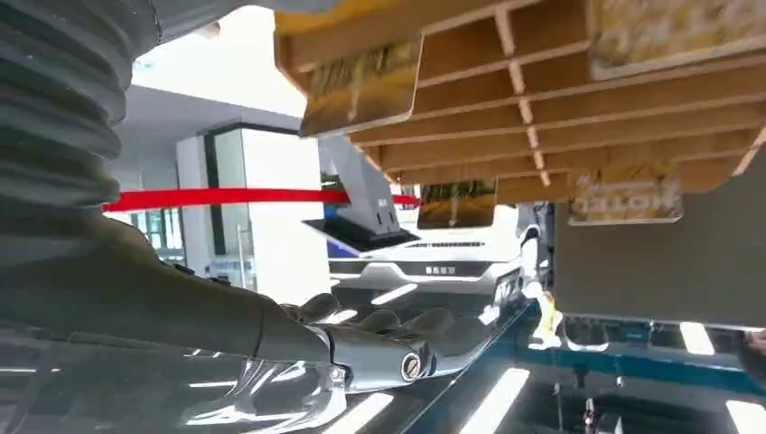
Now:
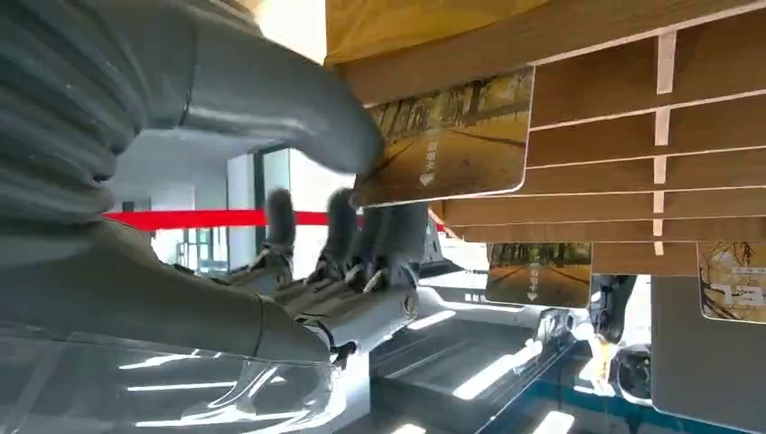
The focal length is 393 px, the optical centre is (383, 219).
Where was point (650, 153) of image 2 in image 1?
[515, 97]
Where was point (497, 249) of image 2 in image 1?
[426, 189]
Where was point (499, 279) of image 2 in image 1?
[428, 212]
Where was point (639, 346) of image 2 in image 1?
hidden
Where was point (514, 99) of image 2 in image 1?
[409, 57]
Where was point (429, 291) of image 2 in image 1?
[391, 266]
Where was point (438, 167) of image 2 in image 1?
[359, 106]
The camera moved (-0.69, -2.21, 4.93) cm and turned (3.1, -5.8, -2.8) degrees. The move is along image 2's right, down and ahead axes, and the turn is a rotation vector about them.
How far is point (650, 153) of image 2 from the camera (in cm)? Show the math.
Same point in image 1: (515, 97)
Lens distortion: small
Corrected for the turn = (515, 97) rotated by (-3.1, 5.8, 2.8) degrees = (564, 123)
Disparity in x = 564 − 650 = -86 px
Pixels from centre = 564 − 383 = 181 px
Depth = (focal length × move right − pixels from centre × move ahead) / disparity = (393 × (-0.69) − 181 × 4.93) / (-86) = (-271.17 − 892.33) / (-86) = -1163.5 / (-86) = 13.5 cm
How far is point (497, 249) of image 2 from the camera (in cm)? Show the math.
Same point in image 1: (426, 189)
Lens distortion: small
Corrected for the turn = (426, 189) rotated by (-3.1, 5.8, 2.8) degrees = (468, 213)
Disparity in y = 213 − 249 = -36 px
Pixels from centre = 213 − 219 = -6 px
Depth = (focal length × move down − pixels from centre × move ahead) / disparity = (393 × (-2.21) − (-6) × 4.93) / (-36) = (-868.53 − (-29.58)) / (-36) = -838.95 / (-36) = 23.3 cm
